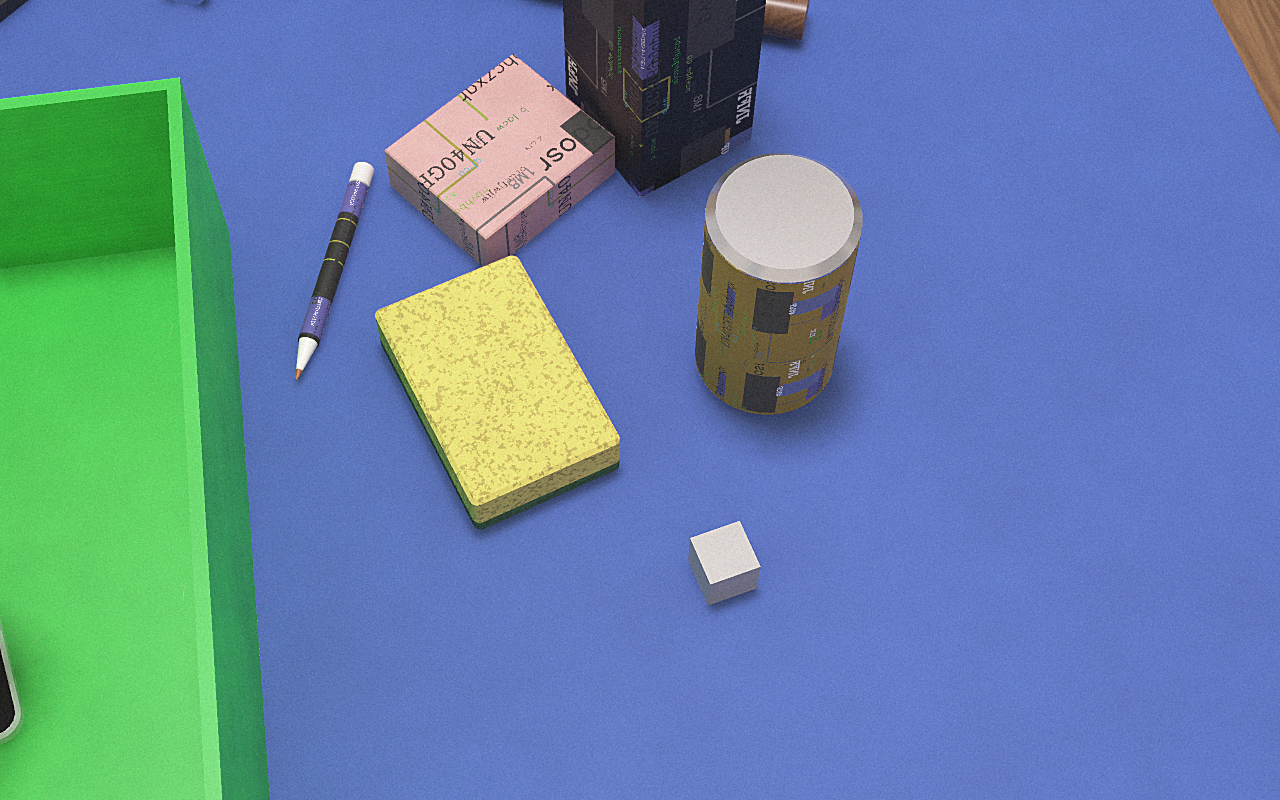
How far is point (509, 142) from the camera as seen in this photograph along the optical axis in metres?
0.901

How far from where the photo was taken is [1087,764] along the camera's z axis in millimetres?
784

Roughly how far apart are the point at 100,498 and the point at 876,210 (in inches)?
15.61

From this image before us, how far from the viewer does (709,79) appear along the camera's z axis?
874 millimetres

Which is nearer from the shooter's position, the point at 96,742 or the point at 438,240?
the point at 96,742

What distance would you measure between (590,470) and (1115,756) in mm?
259

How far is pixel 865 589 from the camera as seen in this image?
2.697ft

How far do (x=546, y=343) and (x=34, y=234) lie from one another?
25.0 centimetres

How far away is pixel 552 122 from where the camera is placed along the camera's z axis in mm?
907

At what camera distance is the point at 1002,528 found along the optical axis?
838 mm

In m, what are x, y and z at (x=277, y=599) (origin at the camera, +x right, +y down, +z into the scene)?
(-0.160, 0.088, 0.816)

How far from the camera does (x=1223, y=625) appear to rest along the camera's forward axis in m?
0.816

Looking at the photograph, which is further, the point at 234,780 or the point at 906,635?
the point at 906,635

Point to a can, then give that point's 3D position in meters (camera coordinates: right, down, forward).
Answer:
[775,281], at (0.056, -0.049, 0.760)

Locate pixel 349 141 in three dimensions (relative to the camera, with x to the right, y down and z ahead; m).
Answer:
(-0.147, -0.131, 0.938)

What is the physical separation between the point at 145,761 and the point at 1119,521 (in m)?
0.441

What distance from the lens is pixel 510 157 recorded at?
0.897m

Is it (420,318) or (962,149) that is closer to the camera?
(420,318)

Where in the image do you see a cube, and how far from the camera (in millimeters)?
(723, 563), 802 millimeters
